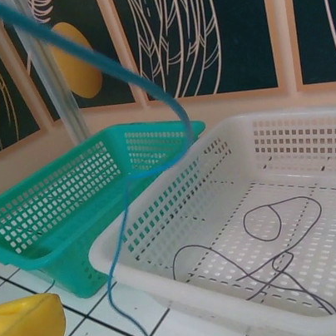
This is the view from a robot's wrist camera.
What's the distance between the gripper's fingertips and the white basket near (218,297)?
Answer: 15.3cm
